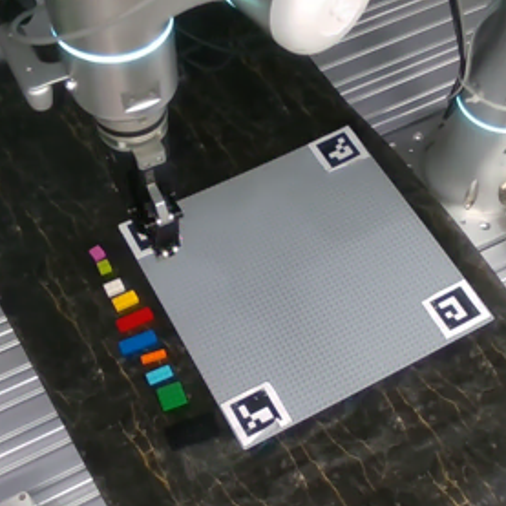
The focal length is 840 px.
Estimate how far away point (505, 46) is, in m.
0.972
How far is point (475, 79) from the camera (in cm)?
103.6
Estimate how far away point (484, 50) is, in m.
1.001
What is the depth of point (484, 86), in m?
1.030
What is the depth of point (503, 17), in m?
0.953
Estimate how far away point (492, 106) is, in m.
1.047
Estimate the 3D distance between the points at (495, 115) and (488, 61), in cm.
7.8
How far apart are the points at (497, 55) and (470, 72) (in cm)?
5.9
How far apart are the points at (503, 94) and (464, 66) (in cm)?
6.8
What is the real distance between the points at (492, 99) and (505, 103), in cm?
1.6
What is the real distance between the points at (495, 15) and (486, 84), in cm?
8.6
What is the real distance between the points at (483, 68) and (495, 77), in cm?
2.0
